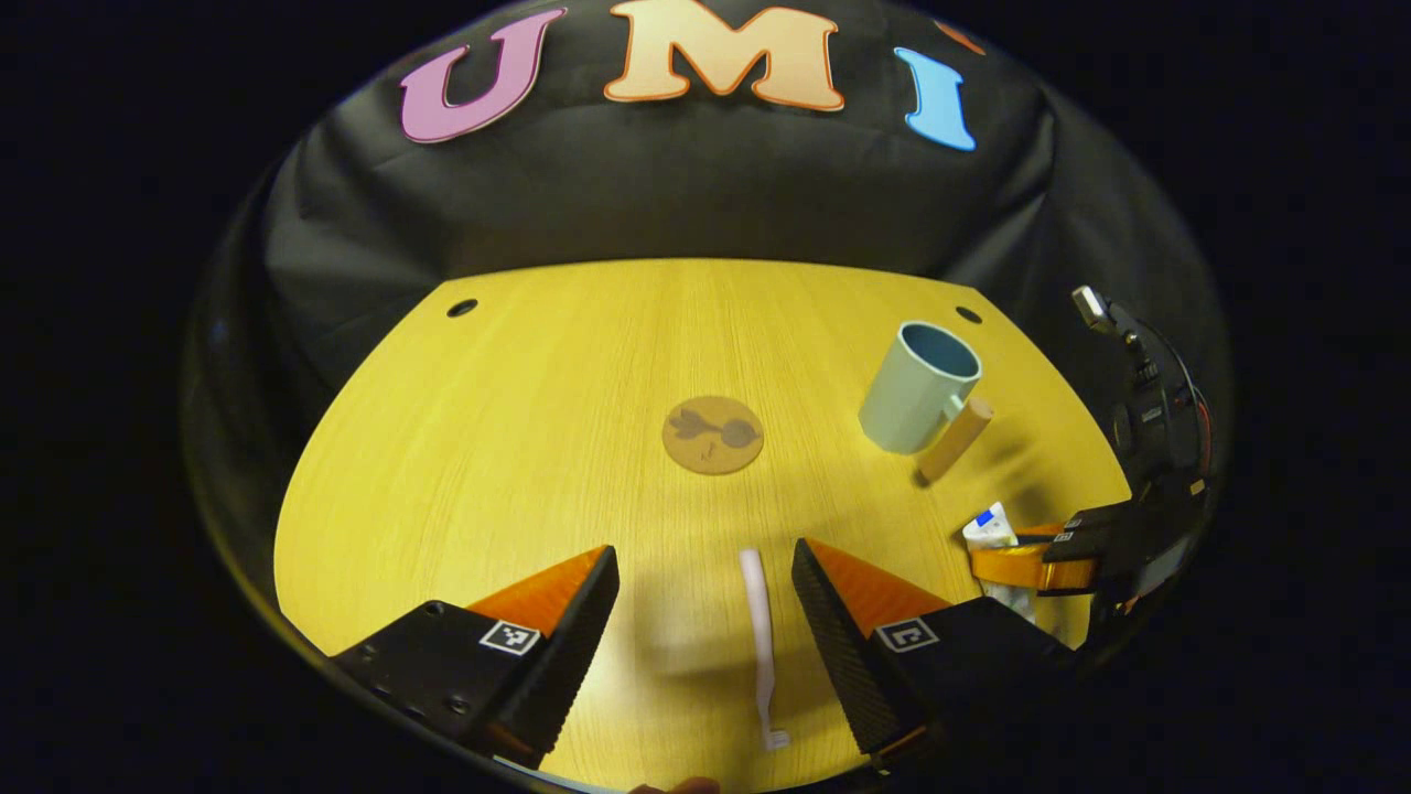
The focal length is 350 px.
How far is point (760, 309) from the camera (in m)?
0.425
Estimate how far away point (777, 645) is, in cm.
15.7
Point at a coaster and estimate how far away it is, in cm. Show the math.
Pixel: (712, 431)
Edges: (663, 435), (762, 435)
Apparent span = 762 - 663 = 99 px
Real span ~ 7.7 cm
Distance from the camera = focal length * real span / apparent span = 350 * 7.7 / 99 = 27.2 cm
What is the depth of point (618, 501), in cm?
23.1
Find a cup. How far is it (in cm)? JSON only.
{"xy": [928, 376], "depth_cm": 19.6}
